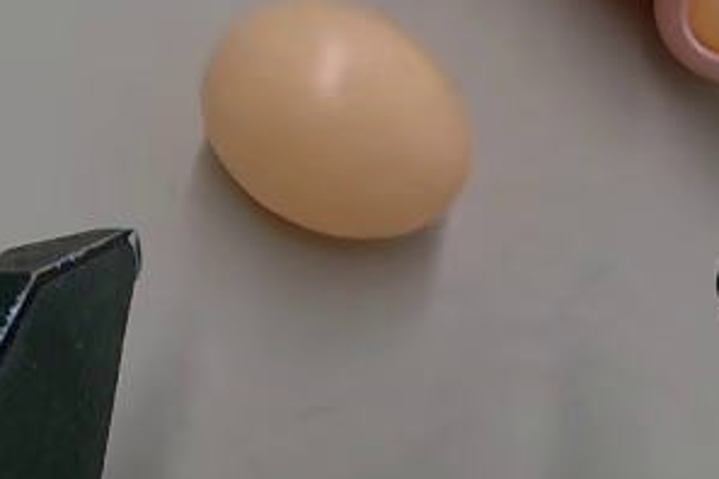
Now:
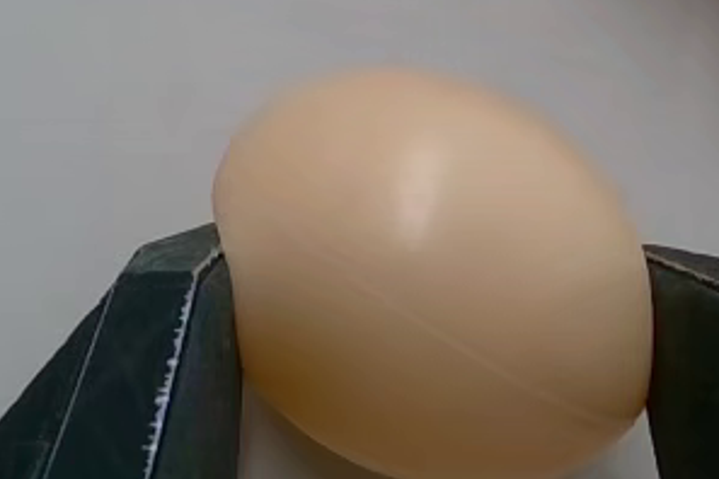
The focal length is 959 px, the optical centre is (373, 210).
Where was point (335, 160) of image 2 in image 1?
[275, 47]
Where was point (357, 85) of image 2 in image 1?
[285, 7]
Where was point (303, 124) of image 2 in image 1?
[256, 29]
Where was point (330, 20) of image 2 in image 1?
out of view
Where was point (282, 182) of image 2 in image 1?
[245, 60]
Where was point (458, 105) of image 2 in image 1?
[343, 16]
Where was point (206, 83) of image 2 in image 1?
[187, 15]
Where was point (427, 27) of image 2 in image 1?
out of view
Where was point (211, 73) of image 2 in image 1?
[190, 9]
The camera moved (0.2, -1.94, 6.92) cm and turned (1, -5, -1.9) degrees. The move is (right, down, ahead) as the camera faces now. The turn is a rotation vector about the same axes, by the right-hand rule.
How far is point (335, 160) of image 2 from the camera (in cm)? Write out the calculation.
In image 1: (275, 47)
Lens distortion: small
Without the rotation = (275, 47) rotated by (-1, 5, 1.9) degrees = (364, 63)
Parallax in y = 63 - 160 = -97 px
Pixels from centre = 63 - 210 = -147 px
Depth = (focal length * move down - pixels from centre * move ahead) / parallax = (959 * (-1.94) - (-147) * 6.92) / (-97) = (-1860.46 - (-1017.24)) / (-97) = -843.22 / (-97) = 8.7 cm
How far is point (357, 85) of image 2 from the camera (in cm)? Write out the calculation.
In image 1: (285, 7)
Lens distortion: small
Without the rotation = (285, 7) rotated by (-1, 5, 1.9) degrees = (376, 24)
Parallax in y = 24 - 85 = -61 px
Pixels from centre = 24 - 210 = -186 px
Depth = (focal length * move down - pixels from centre * move ahead) / parallax = (959 * (-1.94) - (-186) * 6.92) / (-61) = (-1860.46 - (-1287.12)) / (-61) = -573.34 / (-61) = 9.4 cm
